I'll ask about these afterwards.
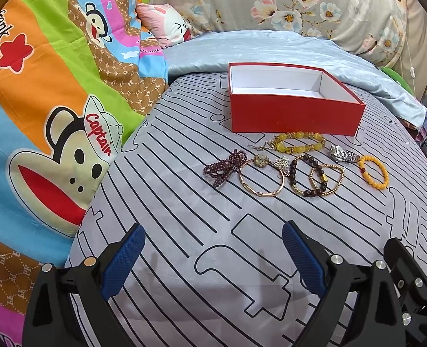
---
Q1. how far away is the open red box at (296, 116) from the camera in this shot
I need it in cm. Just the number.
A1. 24

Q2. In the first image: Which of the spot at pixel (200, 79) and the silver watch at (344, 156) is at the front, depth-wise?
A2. silver watch at (344, 156)

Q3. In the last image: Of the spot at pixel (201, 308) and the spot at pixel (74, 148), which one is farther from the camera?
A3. spot at pixel (74, 148)

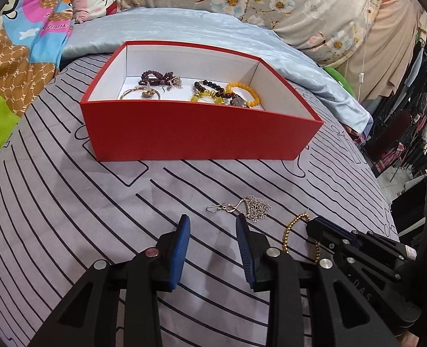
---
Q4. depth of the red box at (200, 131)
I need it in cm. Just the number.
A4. 14

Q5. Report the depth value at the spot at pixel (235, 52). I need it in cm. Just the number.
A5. 25

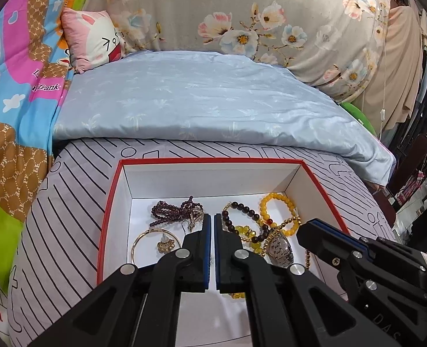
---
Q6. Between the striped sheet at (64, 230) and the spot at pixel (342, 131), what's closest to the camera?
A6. striped sheet at (64, 230)

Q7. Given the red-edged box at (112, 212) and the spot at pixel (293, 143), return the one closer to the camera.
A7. red-edged box at (112, 212)

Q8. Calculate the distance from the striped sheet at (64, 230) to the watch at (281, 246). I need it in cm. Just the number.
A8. 26

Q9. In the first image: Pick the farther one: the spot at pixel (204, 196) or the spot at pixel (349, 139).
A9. spot at pixel (349, 139)

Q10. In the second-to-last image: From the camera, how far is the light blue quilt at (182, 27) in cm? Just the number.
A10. 43

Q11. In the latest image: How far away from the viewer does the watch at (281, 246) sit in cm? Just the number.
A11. 18

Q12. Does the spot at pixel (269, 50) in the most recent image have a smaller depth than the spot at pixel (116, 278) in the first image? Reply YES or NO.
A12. NO

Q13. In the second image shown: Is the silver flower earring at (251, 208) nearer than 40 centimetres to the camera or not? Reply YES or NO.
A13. YES

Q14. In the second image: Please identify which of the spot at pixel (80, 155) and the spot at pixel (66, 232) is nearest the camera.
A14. spot at pixel (66, 232)

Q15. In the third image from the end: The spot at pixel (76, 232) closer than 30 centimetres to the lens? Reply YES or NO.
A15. YES

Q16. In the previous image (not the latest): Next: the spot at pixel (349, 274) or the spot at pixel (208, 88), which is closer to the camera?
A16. spot at pixel (349, 274)

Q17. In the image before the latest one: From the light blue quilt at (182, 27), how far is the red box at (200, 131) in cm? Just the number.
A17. 53

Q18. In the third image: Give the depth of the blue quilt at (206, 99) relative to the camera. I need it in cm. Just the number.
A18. 39

